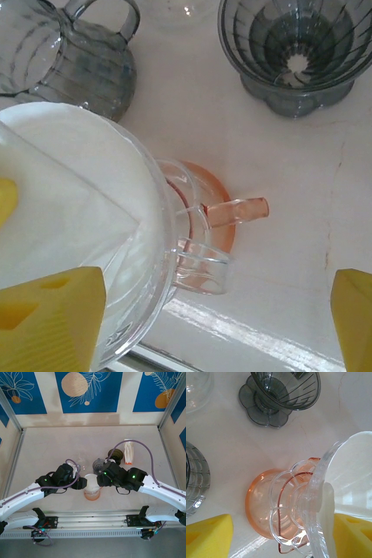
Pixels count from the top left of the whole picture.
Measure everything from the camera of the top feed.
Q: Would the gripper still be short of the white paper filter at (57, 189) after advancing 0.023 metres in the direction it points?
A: yes
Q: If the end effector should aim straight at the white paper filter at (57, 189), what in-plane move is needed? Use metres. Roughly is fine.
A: 0.07 to the left / 0.00 up
